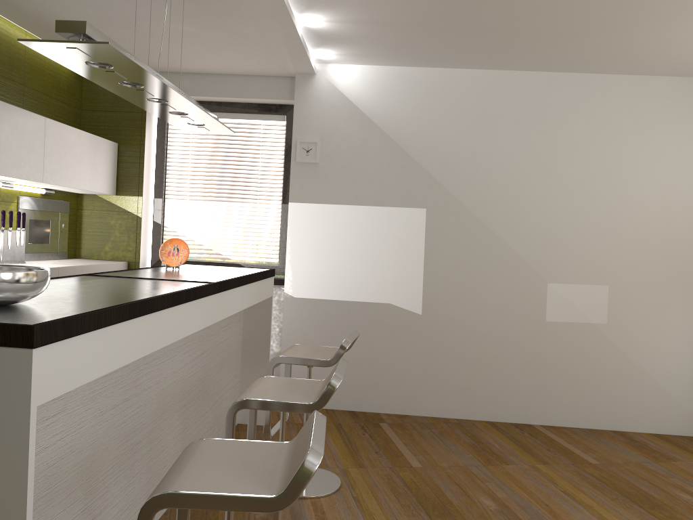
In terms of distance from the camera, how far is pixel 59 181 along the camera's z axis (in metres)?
4.14

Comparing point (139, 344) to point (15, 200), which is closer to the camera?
point (139, 344)

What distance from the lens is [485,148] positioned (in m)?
4.69

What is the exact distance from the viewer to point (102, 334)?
172cm

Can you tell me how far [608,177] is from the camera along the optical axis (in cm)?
463

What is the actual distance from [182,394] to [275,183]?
96.6 inches

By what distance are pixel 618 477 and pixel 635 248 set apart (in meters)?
1.79

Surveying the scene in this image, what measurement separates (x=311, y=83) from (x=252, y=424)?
2.98 metres

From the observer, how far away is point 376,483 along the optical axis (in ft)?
11.2

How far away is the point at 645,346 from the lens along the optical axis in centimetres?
465

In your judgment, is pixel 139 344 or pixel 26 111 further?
pixel 26 111

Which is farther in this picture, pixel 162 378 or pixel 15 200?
pixel 15 200

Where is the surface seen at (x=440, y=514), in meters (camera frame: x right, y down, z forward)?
(0.48, 1.30, 3.06)

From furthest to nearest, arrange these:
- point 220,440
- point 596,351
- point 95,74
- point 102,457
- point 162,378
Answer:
point 596,351
point 162,378
point 95,74
point 102,457
point 220,440

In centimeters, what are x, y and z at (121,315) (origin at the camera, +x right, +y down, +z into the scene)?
(-69, 17, 183)

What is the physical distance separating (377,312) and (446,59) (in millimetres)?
1999

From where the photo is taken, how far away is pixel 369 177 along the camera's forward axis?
15.6ft

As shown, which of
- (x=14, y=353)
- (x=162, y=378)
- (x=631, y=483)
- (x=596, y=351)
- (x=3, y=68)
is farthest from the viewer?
(x=596, y=351)

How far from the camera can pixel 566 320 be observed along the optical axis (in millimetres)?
4690

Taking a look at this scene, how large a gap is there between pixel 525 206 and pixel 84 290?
3.45 meters

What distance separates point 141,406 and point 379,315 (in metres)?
2.51

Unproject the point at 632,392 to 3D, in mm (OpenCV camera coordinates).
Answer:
(2224, 1029, 4669)

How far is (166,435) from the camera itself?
2886 millimetres
